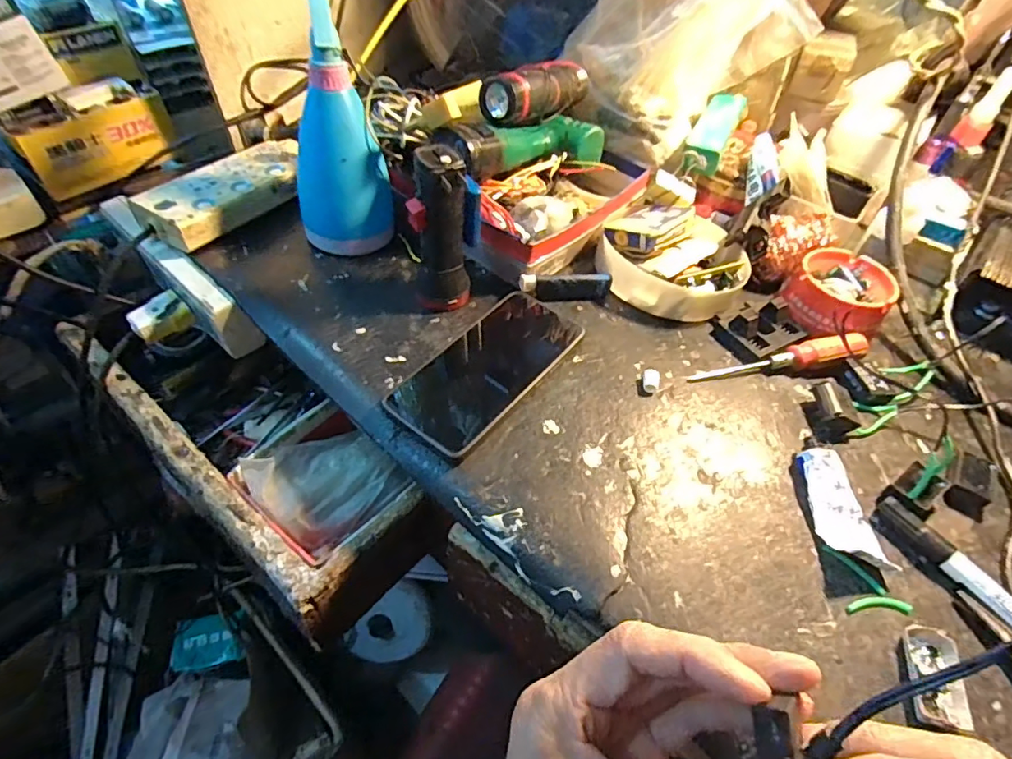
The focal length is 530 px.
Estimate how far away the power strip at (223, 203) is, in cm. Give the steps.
Edges: (135, 218), (298, 150)
Real size across the view ≈ 17.0 cm
Apparent size = √((298 - 135)² + (218 - 150)²) = 177 px
Depth = focal length · real size / apparent size = 530 · 17.0 / 177 = 50.9 cm
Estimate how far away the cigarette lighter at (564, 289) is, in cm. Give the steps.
Edges: (518, 286), (610, 286)
Real size across the view ≈ 8.1 cm
Apparent size = 610 - 518 = 92 px
Depth = focal length · real size / apparent size = 530 · 8.1 / 92 = 46.7 cm
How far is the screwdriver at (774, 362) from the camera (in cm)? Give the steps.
Edges: (686, 381), (868, 340)
Real size across the view ≈ 15.1 cm
Apparent size = √((868 - 686)² + (381 - 340)²) = 187 px
Depth = focal length · real size / apparent size = 530 · 15.1 / 187 = 42.8 cm
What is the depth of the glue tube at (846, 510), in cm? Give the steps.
Edges: (814, 447), (882, 569)
Real size across the view ≈ 9.1 cm
Apparent size = √((882 - 814)² + (569 - 447)²) = 140 px
Depth = focal length · real size / apparent size = 530 · 9.1 / 140 = 34.5 cm
